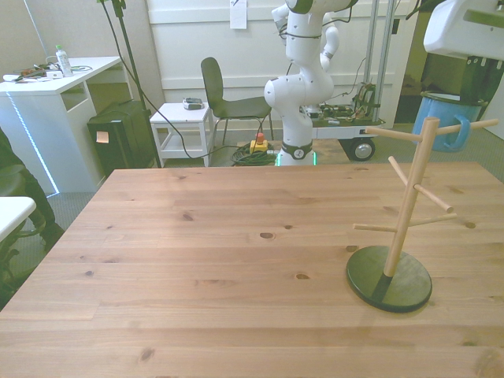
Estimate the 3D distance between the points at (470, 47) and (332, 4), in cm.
48.3
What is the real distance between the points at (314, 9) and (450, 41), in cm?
48.0
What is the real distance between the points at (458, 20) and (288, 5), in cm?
51.1
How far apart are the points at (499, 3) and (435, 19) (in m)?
0.083
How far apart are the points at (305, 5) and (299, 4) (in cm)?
1.5
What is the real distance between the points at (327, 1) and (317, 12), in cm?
3.7
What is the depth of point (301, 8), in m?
0.805
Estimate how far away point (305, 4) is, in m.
0.795
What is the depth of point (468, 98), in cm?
48.0
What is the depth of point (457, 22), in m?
0.434
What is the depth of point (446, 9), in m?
0.434
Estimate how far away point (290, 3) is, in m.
0.817
